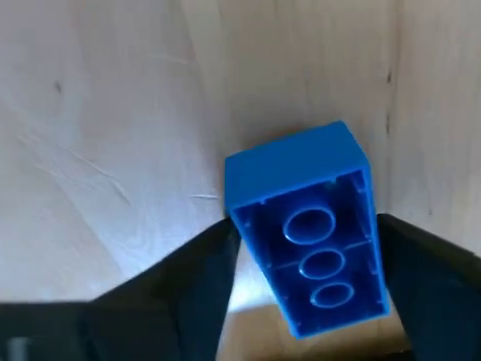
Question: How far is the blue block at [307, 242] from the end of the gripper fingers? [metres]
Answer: 0.025m

